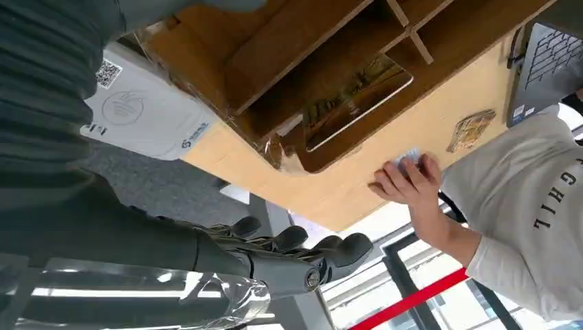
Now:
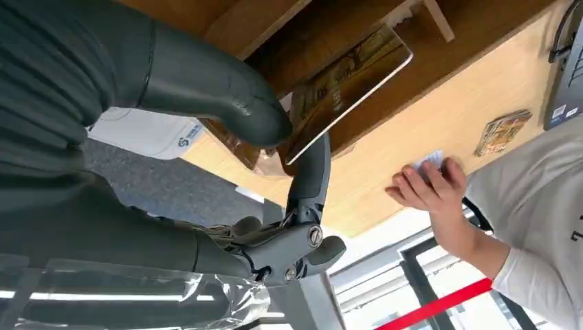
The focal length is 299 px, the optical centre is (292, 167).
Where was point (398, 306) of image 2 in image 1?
[381, 302]
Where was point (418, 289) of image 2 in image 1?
[400, 283]
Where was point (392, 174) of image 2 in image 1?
[374, 170]
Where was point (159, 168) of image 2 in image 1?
[143, 172]
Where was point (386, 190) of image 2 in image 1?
[369, 185]
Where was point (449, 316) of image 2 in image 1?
[430, 309]
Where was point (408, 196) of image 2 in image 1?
[389, 190]
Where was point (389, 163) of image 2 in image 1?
[373, 161]
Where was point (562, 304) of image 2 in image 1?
[527, 285]
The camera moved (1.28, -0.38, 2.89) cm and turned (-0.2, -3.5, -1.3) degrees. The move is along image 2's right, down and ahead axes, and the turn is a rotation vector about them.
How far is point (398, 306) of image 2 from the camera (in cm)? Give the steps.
Match in image 1: (381, 302)
Lens distortion: small
Corrected for the turn = (381, 302) rotated by (0.2, 3.5, 1.3) degrees = (398, 306)
Disparity in x = 398 − 398 = 0 px, too small to triangulate
Depth ≈ 344.9 cm
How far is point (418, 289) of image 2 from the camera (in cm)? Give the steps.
Match in image 1: (400, 283)
Lens distortion: small
Corrected for the turn = (400, 283) rotated by (0.2, 3.5, 1.3) degrees = (418, 287)
Disparity in y = 287 − 289 = -2 px, too small to triangulate
Depth ≈ 324.6 cm
